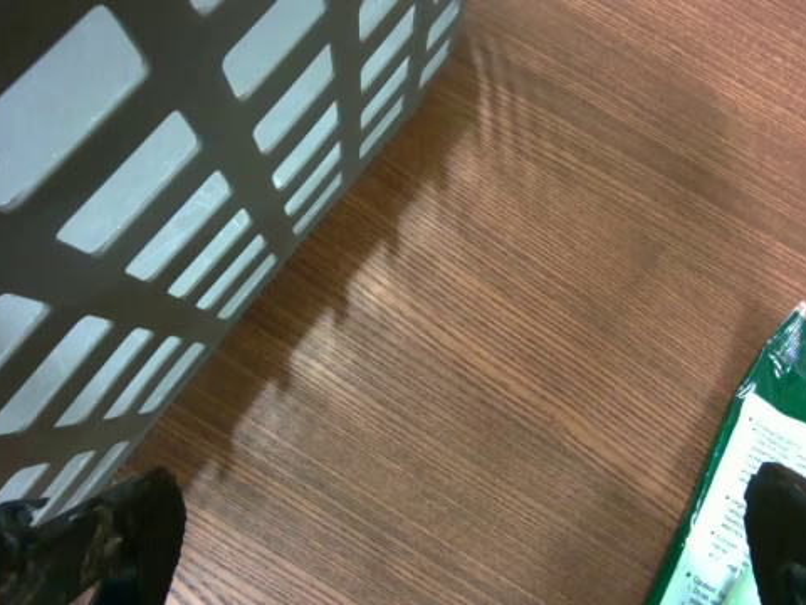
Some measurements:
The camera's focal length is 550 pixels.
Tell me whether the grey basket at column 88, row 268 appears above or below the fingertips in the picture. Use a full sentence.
The grey basket at column 88, row 268 appears above the fingertips in the picture.
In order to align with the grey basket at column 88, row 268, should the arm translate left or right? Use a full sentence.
The side of the gripper that the grey basket is on is the left.
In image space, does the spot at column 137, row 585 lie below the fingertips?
Yes.
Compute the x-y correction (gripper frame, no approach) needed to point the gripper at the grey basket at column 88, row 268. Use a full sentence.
The in-plane displacement from the gripper axis to the grey basket at column 88, row 268 amounts to 0.064 m left and 0.037 m up.
